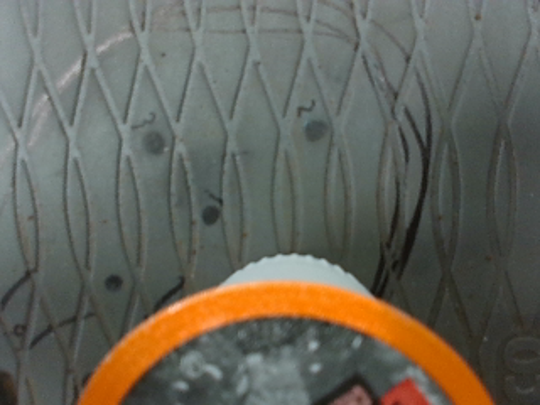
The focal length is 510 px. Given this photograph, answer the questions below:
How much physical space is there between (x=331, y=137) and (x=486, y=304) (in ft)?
0.141

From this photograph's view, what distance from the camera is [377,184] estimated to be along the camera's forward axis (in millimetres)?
96

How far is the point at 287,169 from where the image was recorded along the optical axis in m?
0.097

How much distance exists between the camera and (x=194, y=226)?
99 millimetres

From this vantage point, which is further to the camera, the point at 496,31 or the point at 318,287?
the point at 496,31

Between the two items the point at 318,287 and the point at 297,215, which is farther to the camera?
the point at 297,215

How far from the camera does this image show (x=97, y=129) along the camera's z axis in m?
0.098

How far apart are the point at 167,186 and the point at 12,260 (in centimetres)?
3.5

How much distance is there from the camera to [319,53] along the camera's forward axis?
0.094 m

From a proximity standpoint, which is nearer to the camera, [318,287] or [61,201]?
[318,287]

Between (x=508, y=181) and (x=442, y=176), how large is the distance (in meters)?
0.012

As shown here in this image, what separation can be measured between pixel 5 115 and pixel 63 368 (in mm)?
51

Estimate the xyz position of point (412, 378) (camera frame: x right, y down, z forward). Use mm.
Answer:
(14, 19, 55)

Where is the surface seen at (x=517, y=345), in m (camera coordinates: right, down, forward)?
(0.045, 0.027, 0.098)

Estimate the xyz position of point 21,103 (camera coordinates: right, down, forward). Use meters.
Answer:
(-0.049, -0.018, 0.098)

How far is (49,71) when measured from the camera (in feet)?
0.318

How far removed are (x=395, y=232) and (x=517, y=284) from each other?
0.024 meters

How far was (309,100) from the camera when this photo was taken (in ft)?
0.311

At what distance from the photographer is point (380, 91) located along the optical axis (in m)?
0.094

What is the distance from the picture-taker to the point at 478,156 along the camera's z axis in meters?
0.094

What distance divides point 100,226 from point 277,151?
0.037 metres
